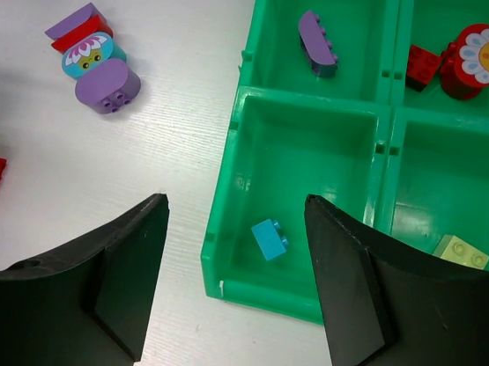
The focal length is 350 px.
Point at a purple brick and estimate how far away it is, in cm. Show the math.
Position in the image: (109, 86)
Edges: (89, 106), (128, 67)
Apparent size = √((128 − 89)² + (106 − 67)²) = 55 px
Real size ≈ 5.8 cm
Distance from the camera = focal length × real size / apparent size = 350 × 5.8 / 55 = 36.9 cm
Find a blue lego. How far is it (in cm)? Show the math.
Position in the image: (274, 245)
Edges: (262, 221), (279, 255)
Apparent size = √((279 − 262)² + (255 − 221)²) = 38 px
Real size ≈ 3.2 cm
Distance from the camera = focal length × real size / apparent size = 350 × 3.2 / 38 = 29.5 cm
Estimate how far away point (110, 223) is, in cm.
10.9
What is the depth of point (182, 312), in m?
0.328
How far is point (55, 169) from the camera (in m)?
0.382
